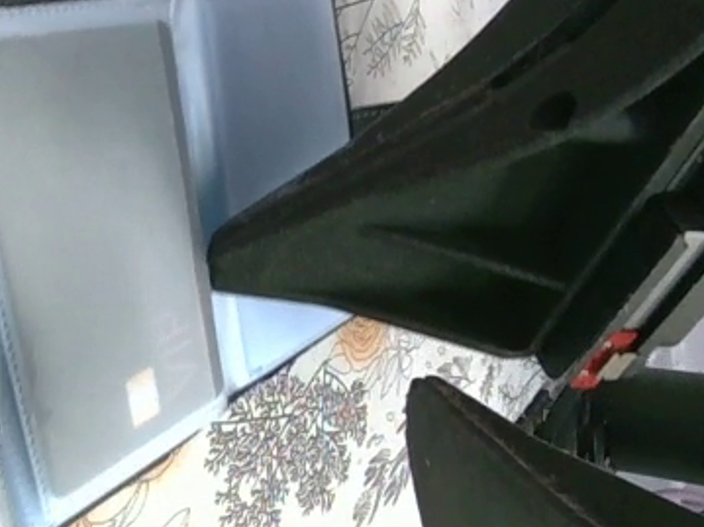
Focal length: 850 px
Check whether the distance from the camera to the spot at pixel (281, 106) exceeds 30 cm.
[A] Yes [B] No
[B] No

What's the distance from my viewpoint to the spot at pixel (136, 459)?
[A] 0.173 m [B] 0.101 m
[A] 0.173 m

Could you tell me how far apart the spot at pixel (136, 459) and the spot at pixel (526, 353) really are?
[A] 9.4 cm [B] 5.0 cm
[A] 9.4 cm

